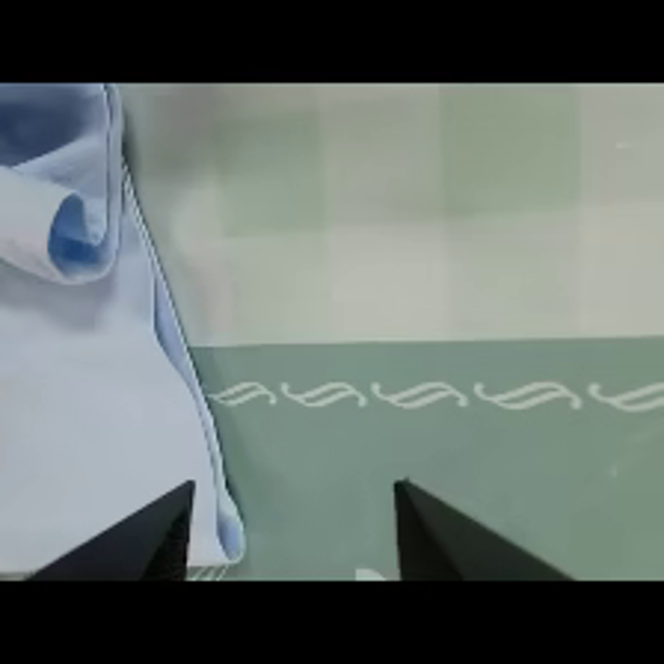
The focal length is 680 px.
Operator: Verify: the point at (93, 535) has smaller depth from the camera than the point at (200, 377). Write 1 for yes and 0 for no.
Robot: 0
Operator: please estimate depth for the point at (265, 487)
(Unit: mm) Roughly is fine. Say it as you would aloud.
Robot: two hundred seventy-two millimetres
Operator: For the point at (546, 149) and the point at (131, 526), whose distance to the camera is larger?
Robot: the point at (546, 149)
Operator: Depth estimate for the point at (289, 366), please. (Unit: mm) Roughly is fine. Say it as you would aloud.
Robot: two hundred fifty-four millimetres
Operator: Distance of the point at (291, 487) from the lens (mm)? Roughly is fine. Say it as you would aloud.
Robot: two hundred sixty-eight millimetres
Operator: Say how far the point at (289, 366) is from the point at (131, 526). (Unit: mm) Roughly is fine. Say it as you would aloud.
Robot: one hundred nine millimetres
